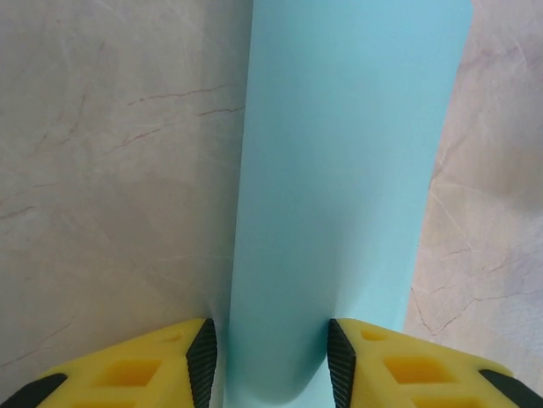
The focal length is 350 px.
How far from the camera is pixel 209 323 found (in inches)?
3.36

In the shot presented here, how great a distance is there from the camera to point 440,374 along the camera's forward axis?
0.064m

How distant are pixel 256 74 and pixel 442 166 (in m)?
0.089

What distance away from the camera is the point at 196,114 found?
0.076 meters

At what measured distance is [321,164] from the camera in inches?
3.86

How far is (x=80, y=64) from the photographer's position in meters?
0.061

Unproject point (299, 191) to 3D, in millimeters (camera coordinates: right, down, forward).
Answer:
(8, -3, 96)

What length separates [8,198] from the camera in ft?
0.199

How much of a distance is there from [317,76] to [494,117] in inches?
3.90

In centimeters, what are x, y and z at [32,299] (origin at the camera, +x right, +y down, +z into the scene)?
(-4.7, 1.9, 6.7)

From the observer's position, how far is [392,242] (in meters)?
0.128

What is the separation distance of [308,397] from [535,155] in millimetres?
164

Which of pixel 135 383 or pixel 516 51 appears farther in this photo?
pixel 516 51

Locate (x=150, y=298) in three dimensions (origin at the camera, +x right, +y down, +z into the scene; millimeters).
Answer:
(-28, 22, 81)

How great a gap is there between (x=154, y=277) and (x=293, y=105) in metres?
0.054

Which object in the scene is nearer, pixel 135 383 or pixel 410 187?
pixel 135 383

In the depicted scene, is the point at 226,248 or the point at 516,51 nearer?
the point at 226,248

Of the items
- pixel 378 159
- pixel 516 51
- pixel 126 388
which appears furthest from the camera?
pixel 516 51

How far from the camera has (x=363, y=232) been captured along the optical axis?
11.6 centimetres

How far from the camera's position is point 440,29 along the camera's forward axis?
111mm

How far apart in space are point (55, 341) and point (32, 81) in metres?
0.052

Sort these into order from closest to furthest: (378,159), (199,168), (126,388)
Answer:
(126,388)
(199,168)
(378,159)

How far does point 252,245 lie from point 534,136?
6.41 inches
